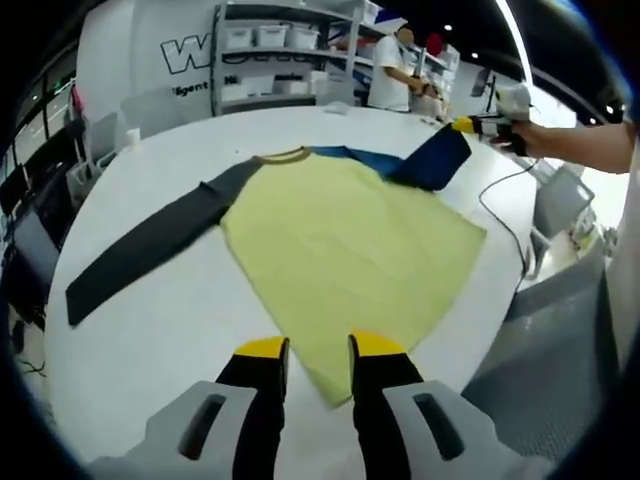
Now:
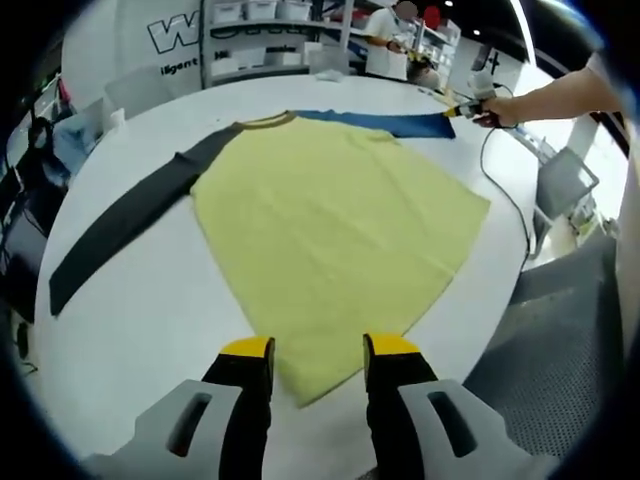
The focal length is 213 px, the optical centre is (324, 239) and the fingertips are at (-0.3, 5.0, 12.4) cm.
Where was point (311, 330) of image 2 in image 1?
[334, 346]
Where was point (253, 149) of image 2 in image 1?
[275, 184]
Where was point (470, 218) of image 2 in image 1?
[468, 247]
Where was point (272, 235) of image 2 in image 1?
[300, 266]
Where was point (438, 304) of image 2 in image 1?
[439, 325]
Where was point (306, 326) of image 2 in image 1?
[330, 343]
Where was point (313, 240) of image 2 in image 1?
[334, 270]
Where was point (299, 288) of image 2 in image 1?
[324, 311]
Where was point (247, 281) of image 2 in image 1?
[281, 306]
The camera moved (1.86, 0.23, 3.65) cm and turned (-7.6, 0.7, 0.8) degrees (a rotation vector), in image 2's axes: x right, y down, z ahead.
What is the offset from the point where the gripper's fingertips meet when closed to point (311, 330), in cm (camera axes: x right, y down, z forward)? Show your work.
Same point in image 1: (334, 346)
Lens distortion: too large to triangulate
Depth ≈ 14.3 cm
Right of the camera ≈ -0.9 cm
Down from the camera ≈ 6.5 cm
From the fingertips = (right, down, depth) - fingertips = (-0.9, 6.5, 14.3) - (-0.3, 5.0, 12.4) = (-0.6, 1.5, 1.9) cm
Would closing now pinch that exact spot? no
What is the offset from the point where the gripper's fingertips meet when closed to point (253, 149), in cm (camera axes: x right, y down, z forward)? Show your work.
Same point in image 1: (275, 184)
Lens distortion: too large to triangulate
Depth ≈ 28.5 cm
Right of the camera ≈ -10.5 cm
Down from the camera ≈ -13.5 cm
From the fingertips = (right, down, depth) - fingertips = (-10.5, -13.5, 28.5) - (-0.3, 5.0, 12.4) = (-10.2, -18.5, 16.1) cm
Would closing now pinch that exact spot? no
